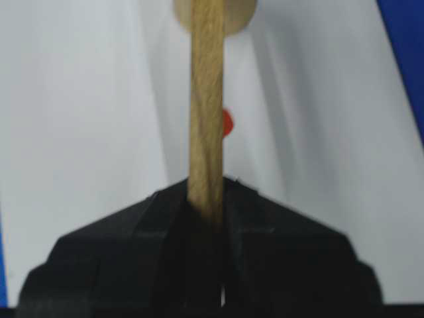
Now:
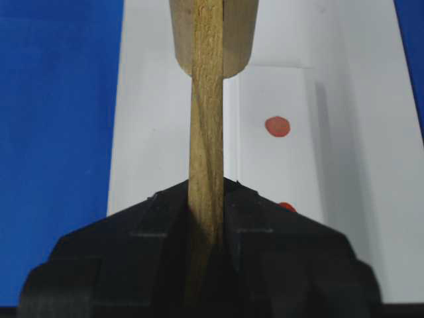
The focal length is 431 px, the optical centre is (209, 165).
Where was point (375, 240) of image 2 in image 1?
[300, 48]
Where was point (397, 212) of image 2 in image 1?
[321, 15]
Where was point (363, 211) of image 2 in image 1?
[283, 21]
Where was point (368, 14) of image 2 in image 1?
out of view
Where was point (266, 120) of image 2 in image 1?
out of view
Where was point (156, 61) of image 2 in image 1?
out of view
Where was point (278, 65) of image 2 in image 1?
out of view
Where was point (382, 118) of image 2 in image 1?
out of view
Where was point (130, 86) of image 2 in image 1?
out of view
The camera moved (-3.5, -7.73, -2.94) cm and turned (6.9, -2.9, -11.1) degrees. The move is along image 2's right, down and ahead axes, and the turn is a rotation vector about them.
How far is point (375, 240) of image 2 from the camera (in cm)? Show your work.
Same point in image 1: (300, 48)
Lens distortion: small
Corrected for the turn = (300, 48) rotated by (-6.9, 2.9, 11.1) degrees = (336, 122)
Parallax in y = 122 - 240 = -118 px
Pixels from centre = 122 - 165 = -43 px
Depth = (focal length × move down - pixels from centre × move ahead) / parallax = (431 × (-7.73) - (-43) × (-2.94)) / (-118) = (-3331.63 - 126.42) / (-118) = -3458.05 / (-118) = 29.3 cm
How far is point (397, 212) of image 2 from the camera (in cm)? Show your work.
Same point in image 1: (321, 15)
Lens distortion: small
Corrected for the turn = (321, 15) rotated by (-6.9, 2.9, 11.1) degrees = (362, 95)
Parallax in y = 95 - 212 = -117 px
Pixels from centre = 95 - 165 = -70 px
Depth = (focal length × move down - pixels from centre × move ahead) / parallax = (431 × (-7.73) - (-70) × (-2.94)) / (-117) = (-3331.63 - 205.8) / (-117) = -3537.43 / (-117) = 30.2 cm
